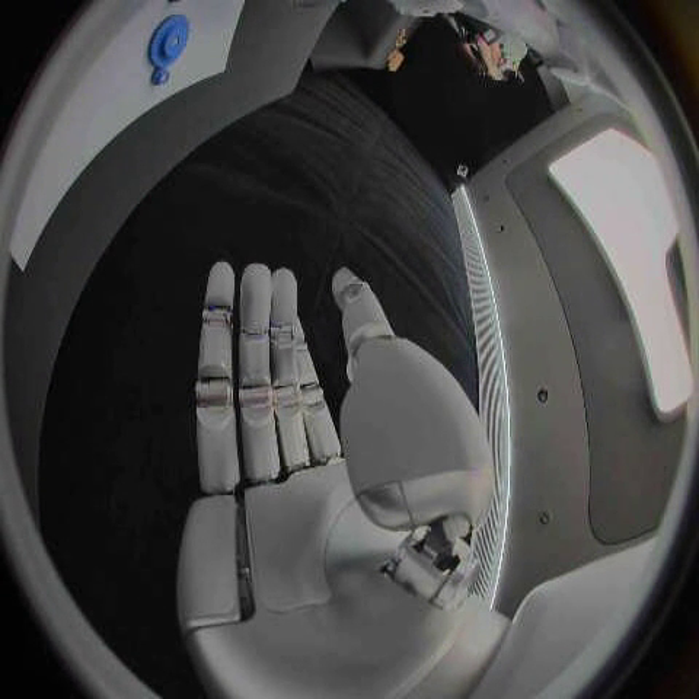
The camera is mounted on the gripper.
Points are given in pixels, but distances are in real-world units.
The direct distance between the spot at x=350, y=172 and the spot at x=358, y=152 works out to 32.2 centimetres.
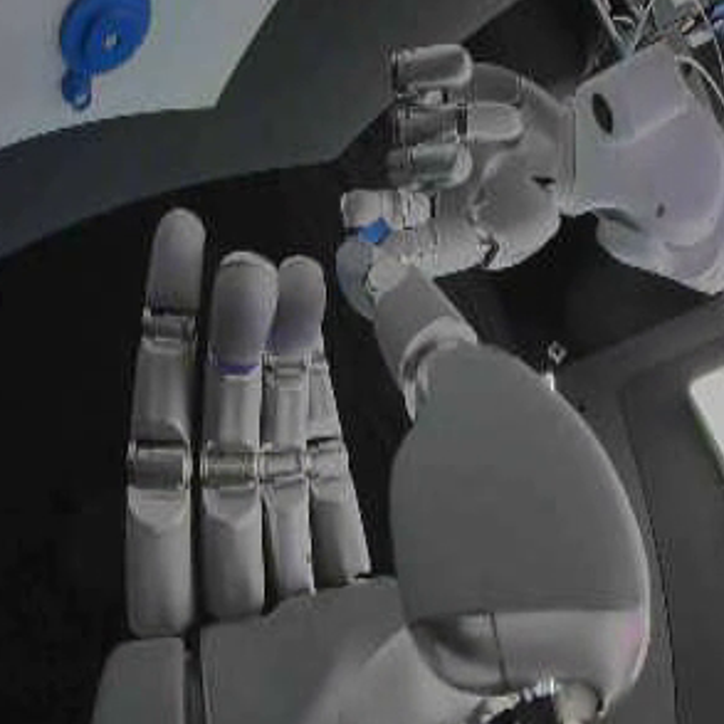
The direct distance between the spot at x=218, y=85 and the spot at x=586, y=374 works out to 323.8 centimetres.
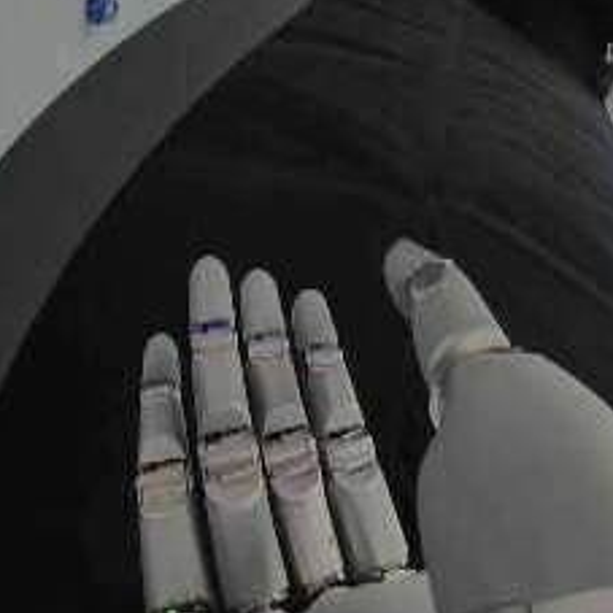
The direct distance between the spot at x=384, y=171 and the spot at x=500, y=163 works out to 47.6 centimetres.
